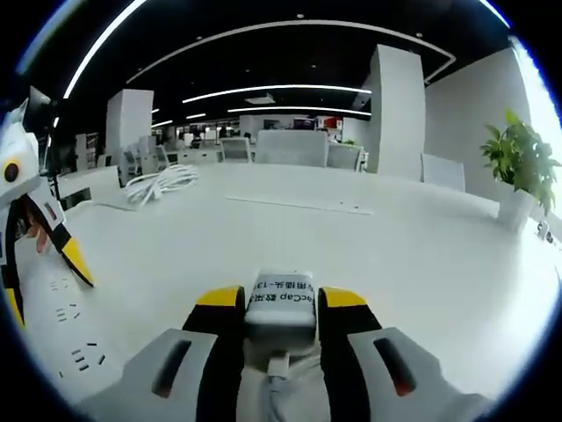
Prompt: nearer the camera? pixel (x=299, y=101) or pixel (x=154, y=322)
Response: That's pixel (x=154, y=322).

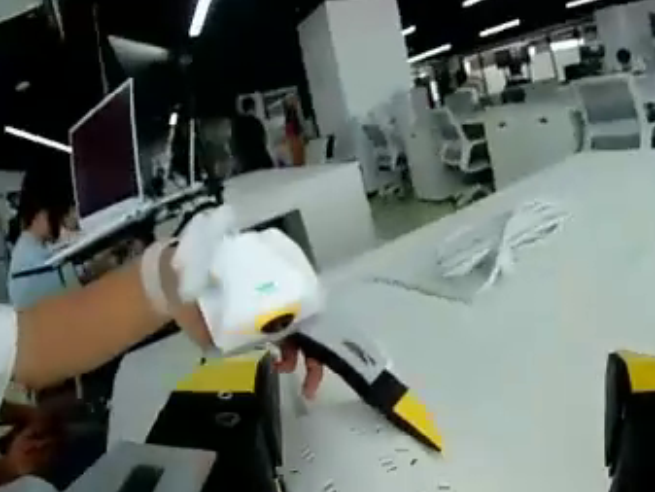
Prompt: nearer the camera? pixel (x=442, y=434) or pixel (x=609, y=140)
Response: That's pixel (x=442, y=434).

